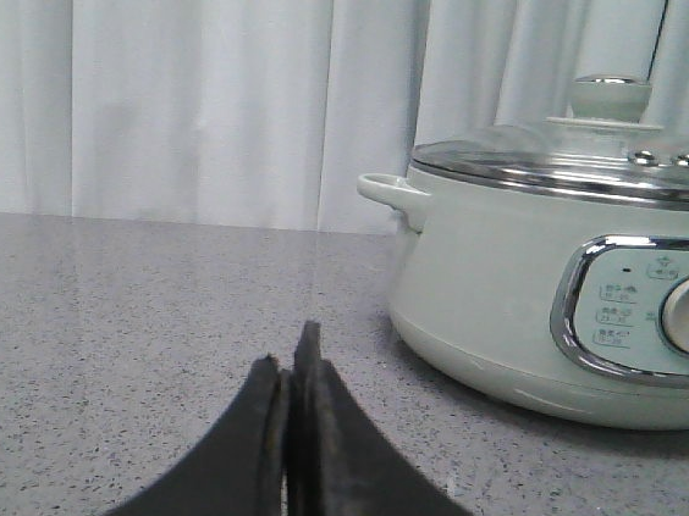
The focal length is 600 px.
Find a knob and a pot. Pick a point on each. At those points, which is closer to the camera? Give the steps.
Knob: pixel (610, 96), depth ~ 36.8 cm
Pot: pixel (518, 294), depth ~ 31.4 cm
Depths: 31.4 < 36.8
Closer to the camera: pot
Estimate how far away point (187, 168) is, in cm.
76.3
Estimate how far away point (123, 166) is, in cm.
75.4
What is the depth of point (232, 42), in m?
0.719
